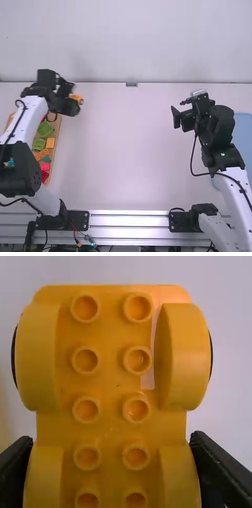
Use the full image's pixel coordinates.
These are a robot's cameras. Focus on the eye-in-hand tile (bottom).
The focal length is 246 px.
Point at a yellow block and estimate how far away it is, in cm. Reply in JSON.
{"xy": [112, 376], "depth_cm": 7.5}
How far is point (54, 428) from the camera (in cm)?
7.6
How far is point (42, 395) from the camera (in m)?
0.069
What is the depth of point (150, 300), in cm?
7.2
